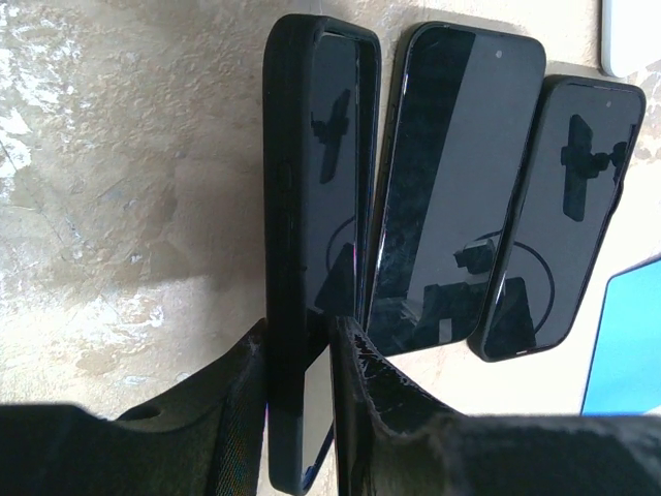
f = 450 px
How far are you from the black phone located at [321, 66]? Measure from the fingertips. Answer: 81 mm
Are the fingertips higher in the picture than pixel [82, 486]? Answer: yes
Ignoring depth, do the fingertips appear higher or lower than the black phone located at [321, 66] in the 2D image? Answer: lower
